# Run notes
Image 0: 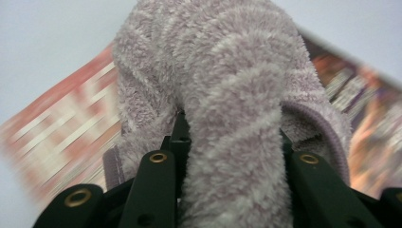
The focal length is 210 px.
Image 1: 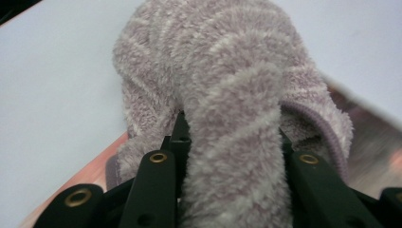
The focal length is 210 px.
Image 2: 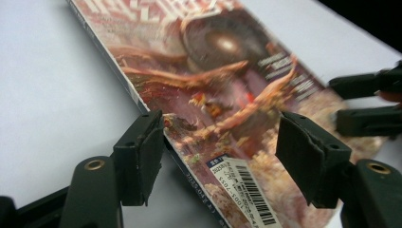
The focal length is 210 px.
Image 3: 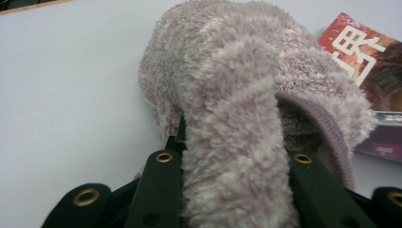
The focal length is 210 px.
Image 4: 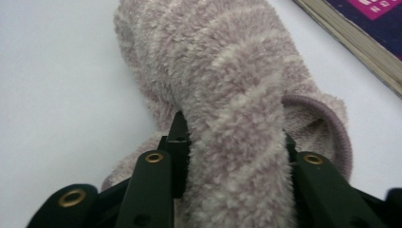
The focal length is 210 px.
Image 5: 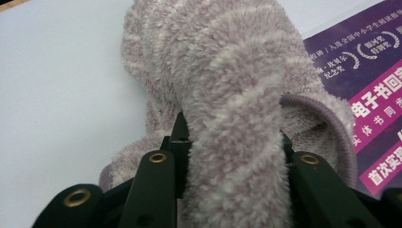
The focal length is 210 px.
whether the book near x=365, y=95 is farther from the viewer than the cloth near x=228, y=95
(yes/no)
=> Yes
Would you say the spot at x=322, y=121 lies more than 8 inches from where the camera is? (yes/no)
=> No
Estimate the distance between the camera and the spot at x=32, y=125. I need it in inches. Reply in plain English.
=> 5.5 inches from the camera.
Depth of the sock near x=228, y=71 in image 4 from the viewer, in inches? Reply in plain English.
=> It's 2.7 inches away.
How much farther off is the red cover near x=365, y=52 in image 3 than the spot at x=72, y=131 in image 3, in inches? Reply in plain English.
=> The red cover near x=365, y=52 in image 3 sits 1.7 inches further back.
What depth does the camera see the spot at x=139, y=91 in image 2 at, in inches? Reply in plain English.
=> Estimated at 5.1 inches.
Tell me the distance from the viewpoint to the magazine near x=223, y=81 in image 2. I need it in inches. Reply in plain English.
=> 6.7 inches.
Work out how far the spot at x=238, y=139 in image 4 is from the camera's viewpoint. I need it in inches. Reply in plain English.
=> It's about 2.4 inches away.
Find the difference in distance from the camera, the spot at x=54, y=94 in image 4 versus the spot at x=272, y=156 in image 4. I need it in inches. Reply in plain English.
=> Roughly 3.4 inches farther from the camera.
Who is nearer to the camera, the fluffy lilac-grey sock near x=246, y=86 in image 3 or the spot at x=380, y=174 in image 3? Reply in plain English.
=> It's the fluffy lilac-grey sock near x=246, y=86 in image 3.
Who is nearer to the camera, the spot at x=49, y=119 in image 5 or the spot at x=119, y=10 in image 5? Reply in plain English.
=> The spot at x=49, y=119 in image 5, I think.
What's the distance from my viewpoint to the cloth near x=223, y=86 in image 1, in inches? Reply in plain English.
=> Approximately 2.8 inches.
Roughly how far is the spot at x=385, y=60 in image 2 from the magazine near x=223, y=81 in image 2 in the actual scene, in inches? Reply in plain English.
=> About 13.8 inches, straight-line.
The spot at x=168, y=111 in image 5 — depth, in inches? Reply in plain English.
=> Estimated at 4.2 inches.
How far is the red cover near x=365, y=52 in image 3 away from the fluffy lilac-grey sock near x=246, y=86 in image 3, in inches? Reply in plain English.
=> About 7.3 inches.
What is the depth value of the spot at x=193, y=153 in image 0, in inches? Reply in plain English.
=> 2.8 inches, roughly.
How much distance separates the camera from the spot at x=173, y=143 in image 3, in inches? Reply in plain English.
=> The depth is 3.7 inches.
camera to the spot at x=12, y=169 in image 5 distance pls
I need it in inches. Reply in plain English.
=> Roughly 5.1 inches from the viewpoint.
